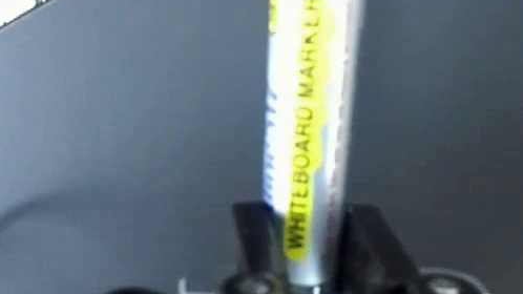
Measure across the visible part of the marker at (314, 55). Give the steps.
Physical size ≈ 1.7 cm
Opposite edges: (267, 52), (356, 59)
Size in pixels = √((356 − 267)² + (59 − 52)²) = 89 px
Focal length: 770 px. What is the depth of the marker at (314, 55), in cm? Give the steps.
Distance = focal length × physical size ÷ size in pixels = 770 × 1.7 ÷ 89 = 14.7 cm
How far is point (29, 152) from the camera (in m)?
0.294
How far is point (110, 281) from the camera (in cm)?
30.5
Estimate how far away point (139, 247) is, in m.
0.299
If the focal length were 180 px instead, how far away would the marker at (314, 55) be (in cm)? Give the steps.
Distance = focal length × physical size ÷ size in pixels = 180 × 1.7 ÷ 89 = 3.4 cm
